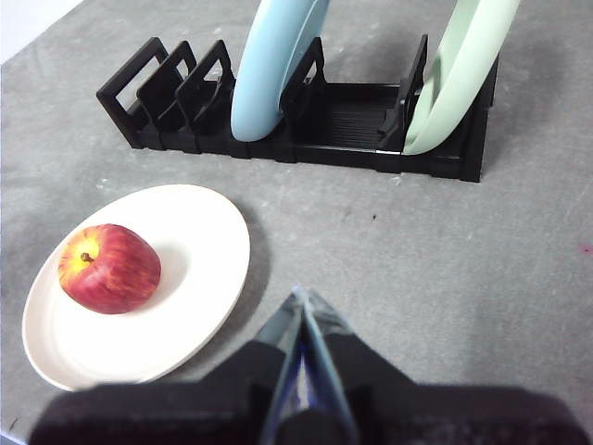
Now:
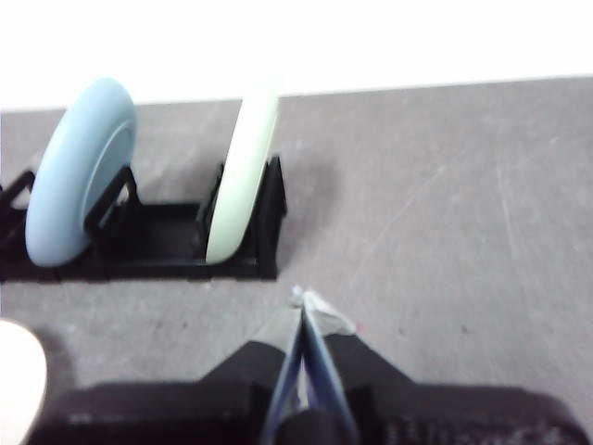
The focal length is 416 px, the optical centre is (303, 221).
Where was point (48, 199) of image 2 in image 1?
[258, 68]
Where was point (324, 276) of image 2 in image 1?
[542, 183]
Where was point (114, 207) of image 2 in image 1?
[302, 85]
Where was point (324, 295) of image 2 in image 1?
[542, 205]
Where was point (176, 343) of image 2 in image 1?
[366, 233]
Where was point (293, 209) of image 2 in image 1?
[501, 98]
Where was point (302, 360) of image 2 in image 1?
on the gripper
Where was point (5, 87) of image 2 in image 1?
out of view
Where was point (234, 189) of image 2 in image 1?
[471, 64]
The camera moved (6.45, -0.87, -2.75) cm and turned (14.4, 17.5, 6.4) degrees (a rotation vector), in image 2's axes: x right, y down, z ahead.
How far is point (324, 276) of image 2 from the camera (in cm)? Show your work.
Same point in image 1: (542, 183)
Lens distortion: small
With the camera's turn undone = (542, 183) rotated by (-14.4, -17.5, -6.4) degrees = (395, 270)
Disparity in x = 395 − 324 = 71 px
Pixels from centre = 395 − 303 = 92 px
Depth = (focal length × move right − pixels from centre × move ahead) ÷ disparity = (416 × 6.45 − 92 × (-2.75)) ÷ 71 = (2683.2 − (-253)) ÷ 71 = 2936.2 ÷ 71 = 41.4 cm
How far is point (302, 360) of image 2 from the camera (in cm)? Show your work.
Same point in image 1: it moves with the camera, so can't triangulate
Depth ≈ 12.4 cm
